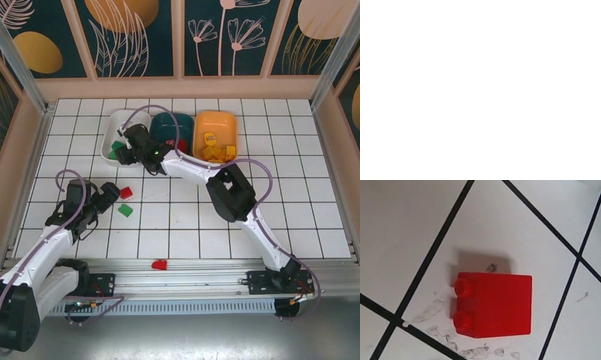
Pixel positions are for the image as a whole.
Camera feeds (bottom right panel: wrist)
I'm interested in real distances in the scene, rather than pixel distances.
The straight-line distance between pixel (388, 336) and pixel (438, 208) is 6.6 cm.
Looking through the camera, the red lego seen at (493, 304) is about 17.1 cm away.
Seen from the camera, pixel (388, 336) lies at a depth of 15.0 cm.
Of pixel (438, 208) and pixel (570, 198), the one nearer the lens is pixel (438, 208).
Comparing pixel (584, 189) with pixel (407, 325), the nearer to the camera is pixel (407, 325).
